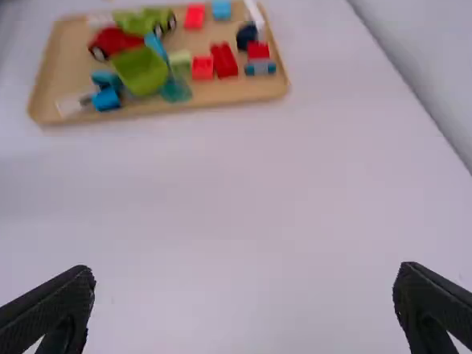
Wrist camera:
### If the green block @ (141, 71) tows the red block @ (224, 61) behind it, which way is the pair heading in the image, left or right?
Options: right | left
left

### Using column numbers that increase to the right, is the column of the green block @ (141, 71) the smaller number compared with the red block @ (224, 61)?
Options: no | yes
yes

